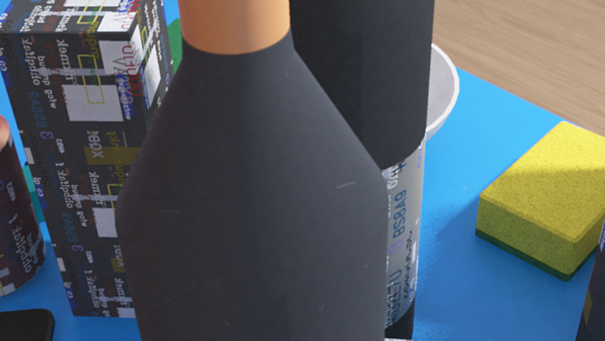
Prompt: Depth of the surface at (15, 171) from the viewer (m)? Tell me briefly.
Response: Maybe 0.539 m.

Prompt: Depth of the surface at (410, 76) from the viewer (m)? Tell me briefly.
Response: Maybe 0.390 m.

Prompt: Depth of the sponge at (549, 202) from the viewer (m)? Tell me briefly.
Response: Maybe 0.566 m.

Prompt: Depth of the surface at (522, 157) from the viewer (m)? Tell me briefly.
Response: Maybe 0.603 m.

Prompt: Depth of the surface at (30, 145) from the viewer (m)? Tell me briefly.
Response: Maybe 0.469 m.

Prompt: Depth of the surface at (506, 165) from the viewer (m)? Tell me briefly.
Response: Maybe 0.658 m.

